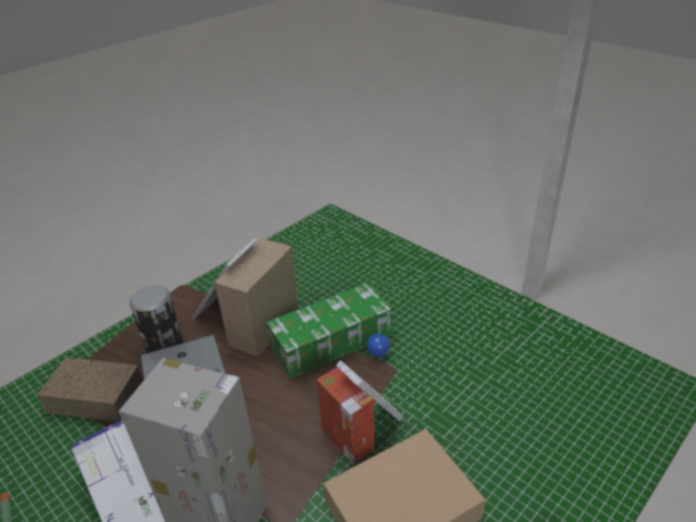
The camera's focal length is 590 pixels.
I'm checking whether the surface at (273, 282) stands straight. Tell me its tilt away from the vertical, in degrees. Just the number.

0

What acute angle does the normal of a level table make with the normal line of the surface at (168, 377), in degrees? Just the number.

0

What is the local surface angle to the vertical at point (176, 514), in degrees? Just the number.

0

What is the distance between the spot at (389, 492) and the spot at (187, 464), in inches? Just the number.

10.7

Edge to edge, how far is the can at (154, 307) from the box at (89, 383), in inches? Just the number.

2.0

